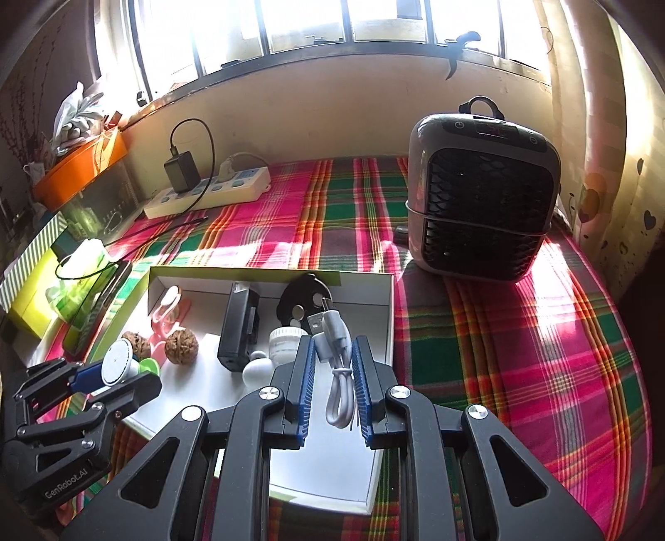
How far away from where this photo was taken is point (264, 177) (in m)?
0.373

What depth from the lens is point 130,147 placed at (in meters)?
0.397

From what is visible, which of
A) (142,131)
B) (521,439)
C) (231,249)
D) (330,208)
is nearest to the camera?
(521,439)

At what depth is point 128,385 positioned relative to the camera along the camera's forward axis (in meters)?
0.103

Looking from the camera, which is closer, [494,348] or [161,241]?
[494,348]

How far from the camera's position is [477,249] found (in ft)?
0.552

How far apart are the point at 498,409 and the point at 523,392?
0.025 metres

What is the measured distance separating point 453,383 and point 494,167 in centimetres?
14.2

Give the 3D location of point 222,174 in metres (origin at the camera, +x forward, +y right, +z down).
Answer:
(0.368, -0.177, -0.170)

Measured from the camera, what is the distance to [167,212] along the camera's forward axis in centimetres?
38.3

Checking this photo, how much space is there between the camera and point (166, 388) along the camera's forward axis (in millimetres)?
163

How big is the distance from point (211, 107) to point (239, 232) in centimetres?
29.6

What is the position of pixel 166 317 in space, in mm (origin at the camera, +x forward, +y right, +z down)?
(192, -145, 34)

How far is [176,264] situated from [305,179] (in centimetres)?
23.5

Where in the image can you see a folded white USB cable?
(336,362)

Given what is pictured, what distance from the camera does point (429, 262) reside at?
0.640ft

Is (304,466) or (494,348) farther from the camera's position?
(494,348)

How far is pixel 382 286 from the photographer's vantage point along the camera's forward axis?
17.9cm
